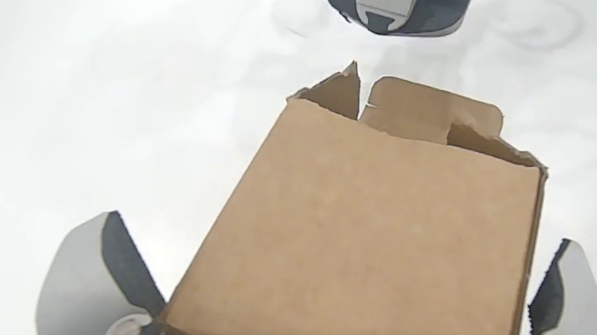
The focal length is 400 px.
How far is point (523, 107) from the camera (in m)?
0.240
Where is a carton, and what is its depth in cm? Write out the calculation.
Position in the image: (360, 263)
Endpoints: (234, 190), (524, 303)
Span in the image = √((524 − 234)² + (303 − 190)²) = 311 px
Actual span ≈ 8.0 cm
Distance = focal length × actual span ÷ span in the image = 400 × 8.0 ÷ 311 = 10.3 cm
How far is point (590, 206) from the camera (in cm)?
20.6
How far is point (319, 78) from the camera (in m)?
0.248
